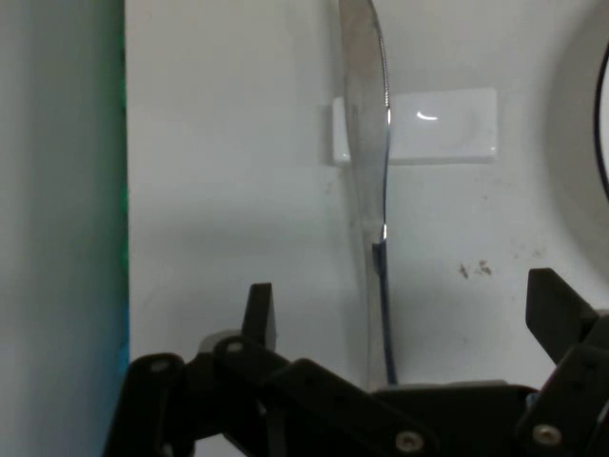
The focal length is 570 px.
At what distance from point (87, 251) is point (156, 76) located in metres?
0.107

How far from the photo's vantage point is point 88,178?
0.330 meters

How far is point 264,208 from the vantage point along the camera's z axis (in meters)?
0.294

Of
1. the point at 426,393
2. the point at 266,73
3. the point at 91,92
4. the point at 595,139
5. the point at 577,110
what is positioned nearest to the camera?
the point at 426,393

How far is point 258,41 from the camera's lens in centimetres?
29.7

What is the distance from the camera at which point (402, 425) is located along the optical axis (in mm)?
96

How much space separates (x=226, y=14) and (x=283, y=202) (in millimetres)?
103

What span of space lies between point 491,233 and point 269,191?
0.360 ft

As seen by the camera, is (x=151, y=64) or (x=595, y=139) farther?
(x=151, y=64)

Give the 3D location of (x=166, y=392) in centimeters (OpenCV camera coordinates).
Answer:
(-2.8, 3.3, 11.7)

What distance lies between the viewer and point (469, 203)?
10.71 inches

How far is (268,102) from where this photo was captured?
294 millimetres

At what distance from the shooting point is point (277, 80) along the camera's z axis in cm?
29.4

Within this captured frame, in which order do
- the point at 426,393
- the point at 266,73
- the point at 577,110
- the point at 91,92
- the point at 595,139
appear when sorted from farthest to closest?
the point at 91,92
the point at 266,73
the point at 577,110
the point at 595,139
the point at 426,393

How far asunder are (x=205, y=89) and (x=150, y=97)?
0.031 meters

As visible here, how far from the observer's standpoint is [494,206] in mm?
270

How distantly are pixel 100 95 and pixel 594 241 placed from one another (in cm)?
26.8

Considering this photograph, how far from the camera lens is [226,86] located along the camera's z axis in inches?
11.81

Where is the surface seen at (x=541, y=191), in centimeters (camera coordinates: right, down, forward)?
(10.8, -1.6, 26.5)

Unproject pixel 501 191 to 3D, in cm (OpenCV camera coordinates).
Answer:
(9.1, -1.7, 26.9)

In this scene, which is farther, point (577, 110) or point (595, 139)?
point (577, 110)

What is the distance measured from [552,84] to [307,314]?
15.8 cm
